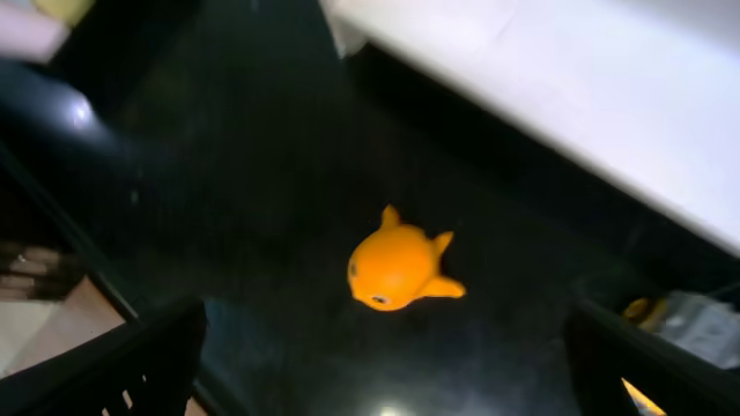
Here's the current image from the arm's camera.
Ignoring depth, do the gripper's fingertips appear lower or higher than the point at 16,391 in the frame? higher
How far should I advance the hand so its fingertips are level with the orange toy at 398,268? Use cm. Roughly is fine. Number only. 16
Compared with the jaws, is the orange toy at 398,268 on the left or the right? right
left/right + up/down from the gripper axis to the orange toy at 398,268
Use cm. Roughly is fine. right by 2, then down by 9
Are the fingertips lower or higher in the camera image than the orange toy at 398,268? lower
